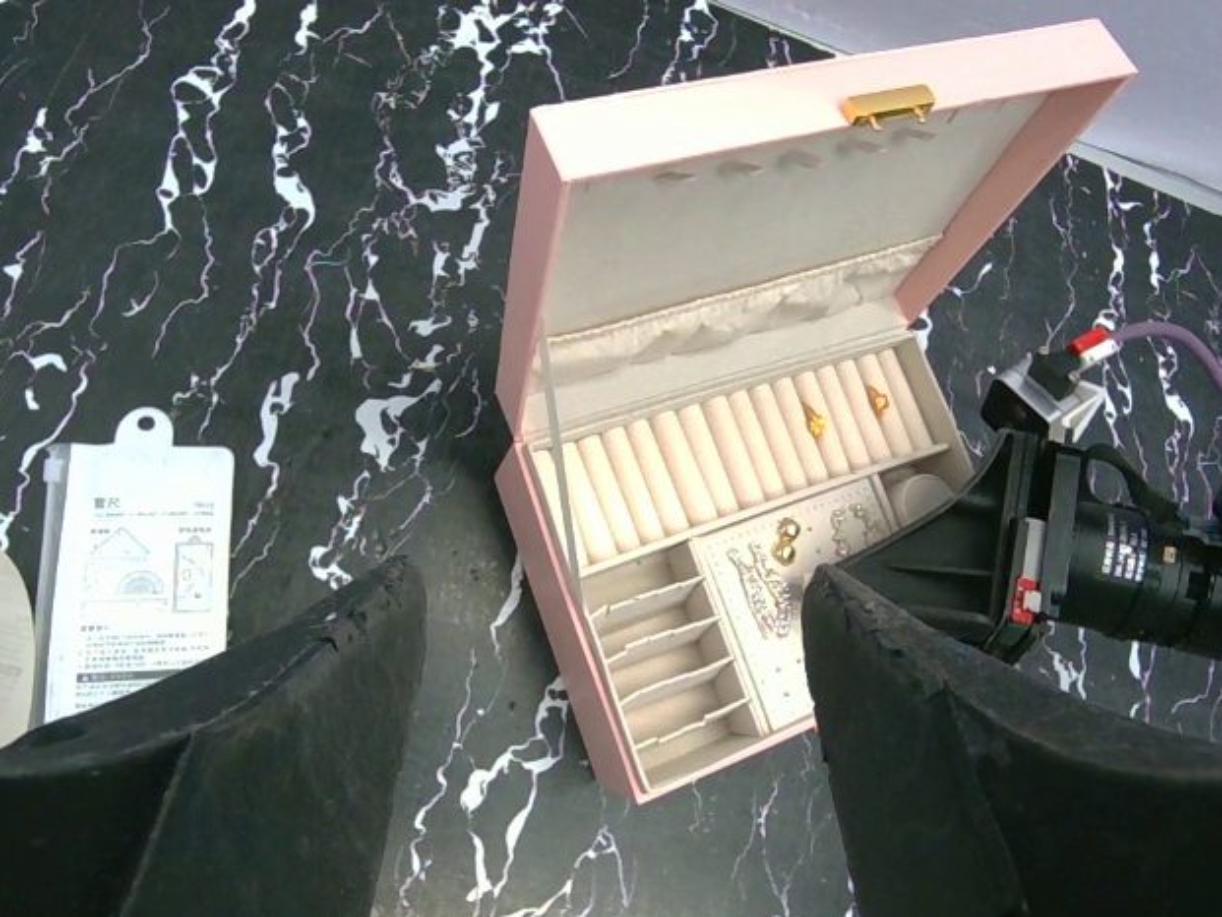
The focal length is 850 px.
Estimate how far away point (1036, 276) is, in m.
0.60
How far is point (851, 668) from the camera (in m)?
0.12
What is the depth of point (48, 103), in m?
0.44
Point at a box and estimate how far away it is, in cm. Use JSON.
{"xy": [758, 207], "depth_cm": 32.7}
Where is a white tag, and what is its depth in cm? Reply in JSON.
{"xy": [132, 585], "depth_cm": 39.8}
